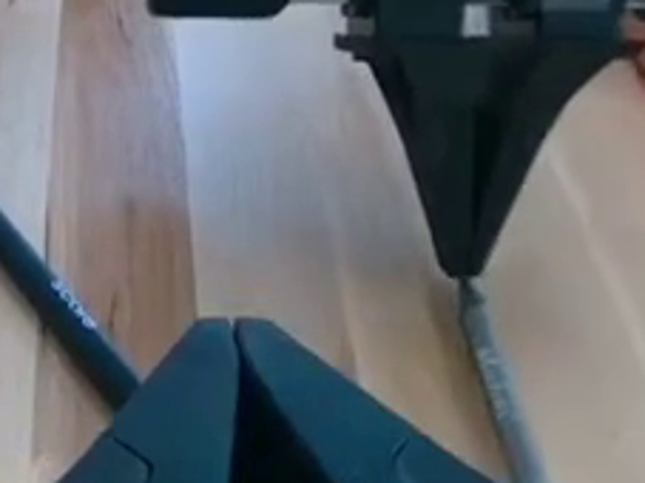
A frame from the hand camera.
What's the depth to point x=308, y=166 in metres? Round it. Reply in plain English. Answer: Roughly 0.31 m from the viewpoint.
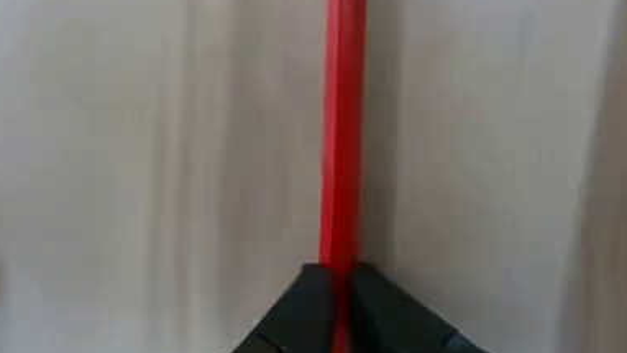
What's the depth to point x=462, y=294 in metres? Round it. Reply in plain English. Answer: Roughly 0.11 m from the viewpoint.
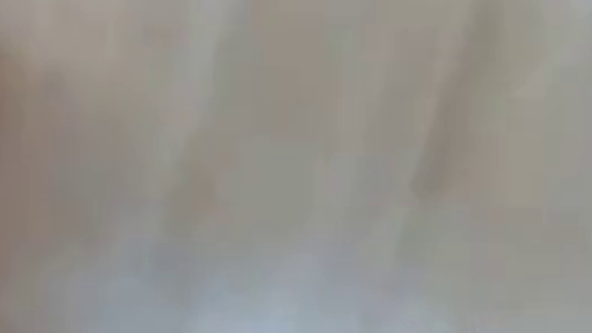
What's the depth to point x=234, y=112 in metres? Round it. Reply in plain English. Answer: Roughly 0.21 m from the viewpoint.
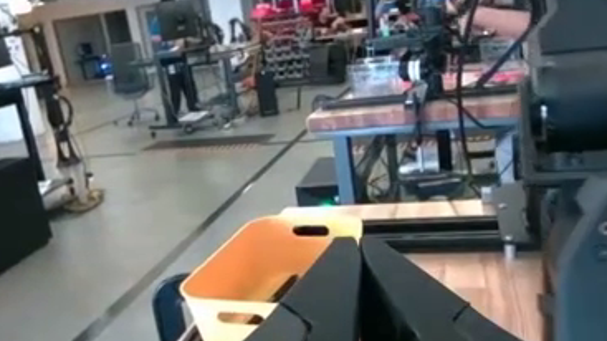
What's the depth to point x=30, y=278 in metres? Round it. Reply in plain English. Answer: Roughly 2.90 m from the viewpoint.
